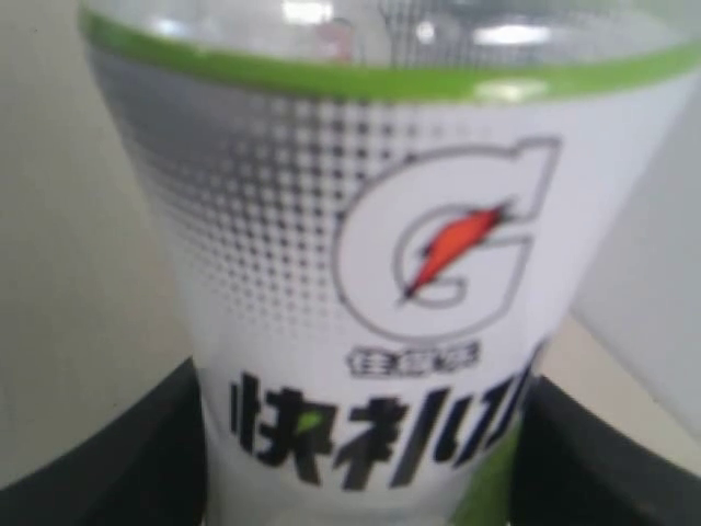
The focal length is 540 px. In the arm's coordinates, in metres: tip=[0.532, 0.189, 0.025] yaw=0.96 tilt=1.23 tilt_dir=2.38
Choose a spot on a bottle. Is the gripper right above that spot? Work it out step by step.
Bottle: at (388, 183)
Spot straight below the gripper: (258, 511)
Offset right in the picture ≈ -0.029 m (measured in the arm's xy plane; from this camera angle, the point appears right of the landing spot)
Offset up in the picture ≈ -0.021 m (measured in the arm's xy plane; from this camera angle, the point appears above the landing spot)
Picture right, in the arm's axes = (cos(yaw), sin(yaw)) = (cos(0.96), sin(0.96)) = (0.574, 0.819)
Picture up, in the arm's axes = (-sin(yaw), cos(yaw)) = (-0.819, 0.574)
Move = offset right × picture right + offset up × picture up = -0.029 × (0.574, 0.819) + (-0.021) × (-0.819, 0.574) = (0.001, -0.036) m
New position = tip + move = (0.532, 0.189) + (0.001, -0.036) = (0.533, 0.153) m
Length of the move = √(0.001² + (-0.036)²) = 0.036 m
Lined up (within 0.02 m)? 0.036 ≥ 0.02, so no
